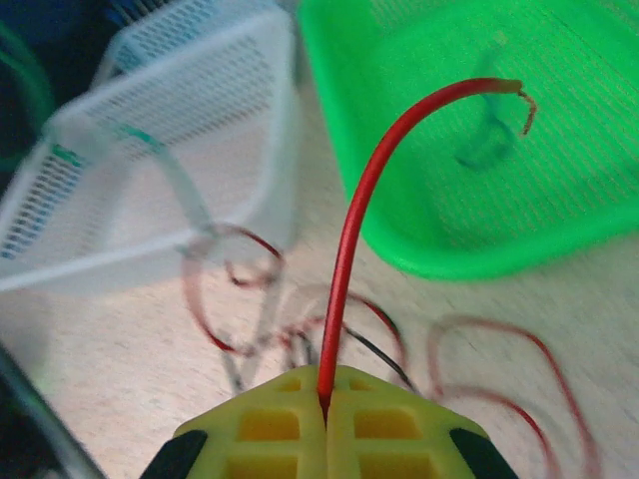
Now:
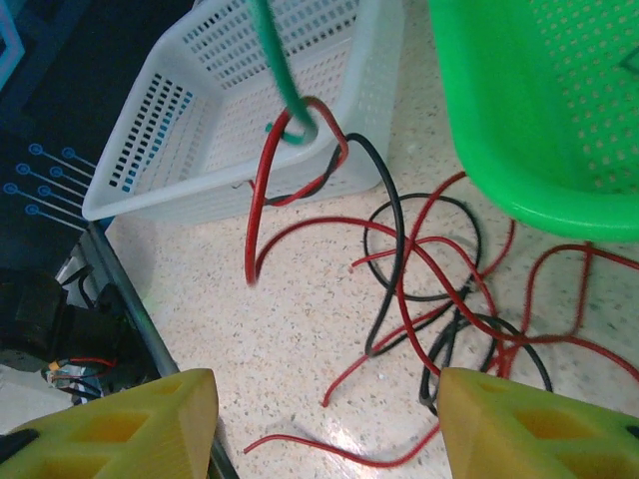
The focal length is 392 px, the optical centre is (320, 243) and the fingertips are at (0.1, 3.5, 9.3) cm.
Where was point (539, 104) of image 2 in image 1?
[407, 184]
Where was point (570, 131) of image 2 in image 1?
[429, 204]
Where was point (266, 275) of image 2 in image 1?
[185, 337]
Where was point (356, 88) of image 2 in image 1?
[273, 167]
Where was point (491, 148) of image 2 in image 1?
[378, 221]
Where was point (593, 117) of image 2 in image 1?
[442, 192]
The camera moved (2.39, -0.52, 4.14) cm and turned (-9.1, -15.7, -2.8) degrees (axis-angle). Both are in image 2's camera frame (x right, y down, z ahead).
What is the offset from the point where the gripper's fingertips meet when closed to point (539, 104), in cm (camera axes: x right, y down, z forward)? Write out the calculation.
In image 1: (407, 184)
Lens distortion: small, but the point shifts too little to triangulate reliably
Depth by eye ≈ 24.4 cm
Right of the camera ≈ 13.8 cm
Down from the camera ≈ -8.8 cm
Offset = (right, down, depth) − fingertips = (13.8, -8.8, 24.4) − (0.1, 3.5, 9.3) = (13.7, -12.3, 15.1) cm
Is that point where the fingertips would close? no
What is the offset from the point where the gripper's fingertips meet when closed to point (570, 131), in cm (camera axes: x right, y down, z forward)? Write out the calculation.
In image 1: (429, 204)
Lens distortion: small
Corrected for the turn = (429, 204) rotated by (9.1, 15.7, 2.8) degrees = (568, 139)
Disparity in y = 139 − 131 = 8 px, too small to triangulate
Depth by eye ≈ 23.4 cm
Right of the camera ≈ 15.1 cm
Down from the camera ≈ -6.8 cm
Offset = (right, down, depth) − fingertips = (15.1, -6.8, 23.4) − (0.1, 3.5, 9.3) = (15.0, -10.3, 14.1) cm
Is that point where the fingertips would close? no
